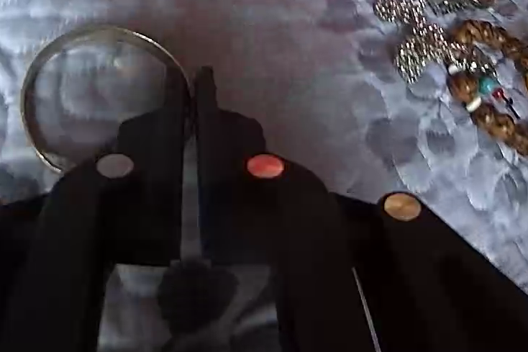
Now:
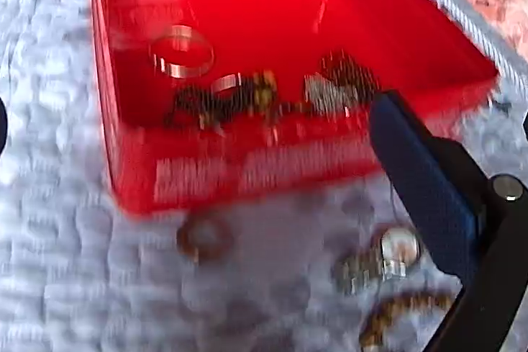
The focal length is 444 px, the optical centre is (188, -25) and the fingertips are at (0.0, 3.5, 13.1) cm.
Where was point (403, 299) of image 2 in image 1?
[482, 27]
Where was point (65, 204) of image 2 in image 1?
out of view
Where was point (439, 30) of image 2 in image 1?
out of view
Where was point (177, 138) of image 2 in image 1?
out of view
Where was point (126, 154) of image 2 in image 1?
out of view
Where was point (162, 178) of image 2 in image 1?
out of view
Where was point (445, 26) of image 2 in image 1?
out of view
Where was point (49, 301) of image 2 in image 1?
out of view
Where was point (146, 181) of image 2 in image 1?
out of view
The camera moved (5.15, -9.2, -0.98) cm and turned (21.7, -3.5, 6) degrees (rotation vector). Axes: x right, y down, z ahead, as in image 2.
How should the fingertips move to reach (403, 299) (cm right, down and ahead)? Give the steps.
In image 1: (482, 27)
Lens distortion: too large to triangulate
Depth by eye ≈ 16.7 cm
Right of the camera ≈ 11.4 cm
Down from the camera ≈ 17.2 cm
From the fingertips = (right, down, depth) - fingertips = (11.4, 17.2, 16.7) - (0.0, 3.5, 13.1) = (11.4, 13.7, 3.6) cm
Between the fingers? no
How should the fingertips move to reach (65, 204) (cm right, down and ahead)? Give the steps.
In image 1: out of view, so can't triangulate
Depth by eye ≈ 20.9 cm
Right of the camera ≈ -6.6 cm
Down from the camera ≈ 12.3 cm
From the fingertips = (right, down, depth) - fingertips = (-6.6, 12.3, 20.9) - (0.0, 3.5, 13.1) = (-6.6, 8.8, 7.8) cm
Between the fingers? no
